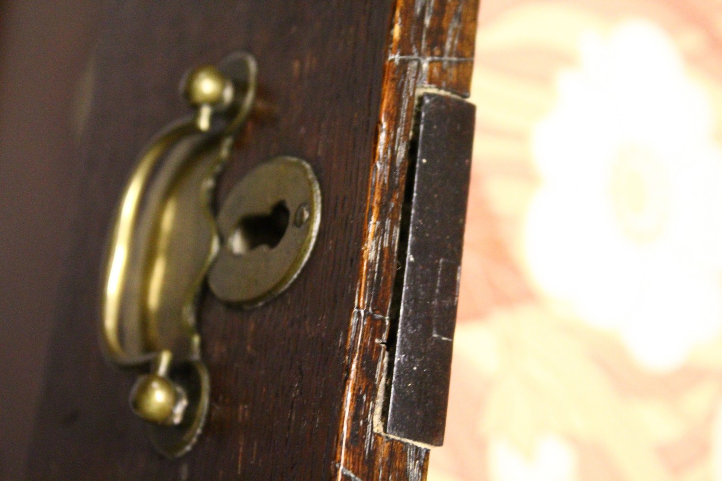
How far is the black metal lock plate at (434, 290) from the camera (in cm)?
35.0
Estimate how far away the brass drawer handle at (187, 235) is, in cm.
38.9
